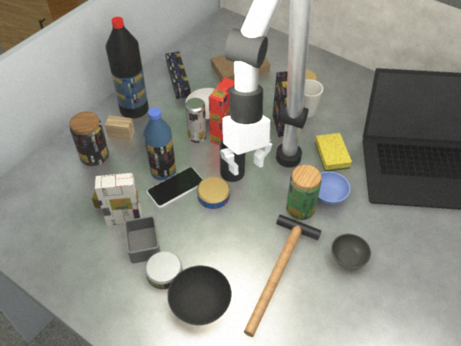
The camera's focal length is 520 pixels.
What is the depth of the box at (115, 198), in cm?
121.3
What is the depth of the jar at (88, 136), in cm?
142.8
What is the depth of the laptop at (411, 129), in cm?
137.1
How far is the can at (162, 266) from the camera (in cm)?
119.1
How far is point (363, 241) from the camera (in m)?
1.23
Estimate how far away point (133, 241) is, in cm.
126.2
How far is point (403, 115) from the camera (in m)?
1.42
